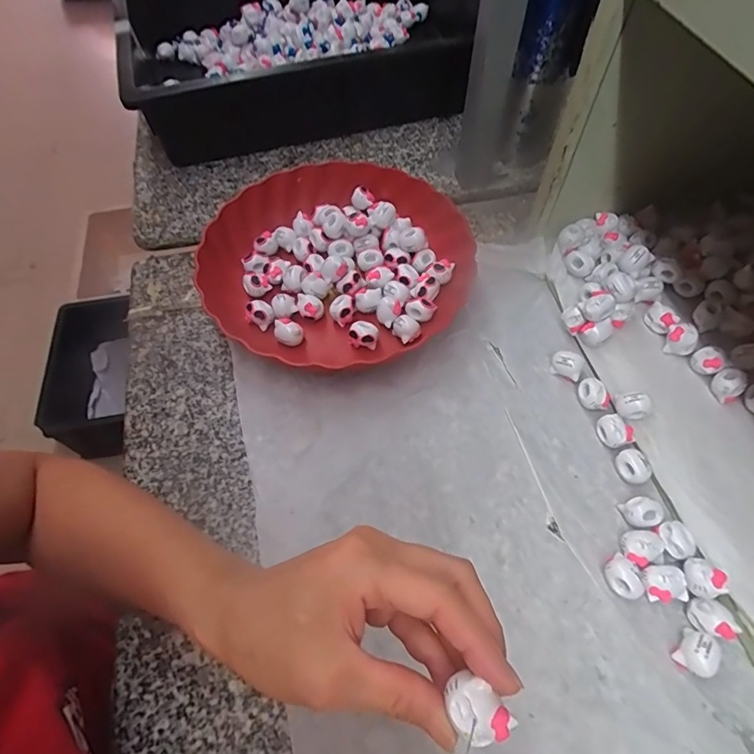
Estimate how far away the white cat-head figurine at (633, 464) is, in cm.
35.2
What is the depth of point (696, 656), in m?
0.279
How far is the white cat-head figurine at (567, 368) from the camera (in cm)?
39.8
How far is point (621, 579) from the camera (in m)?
0.304
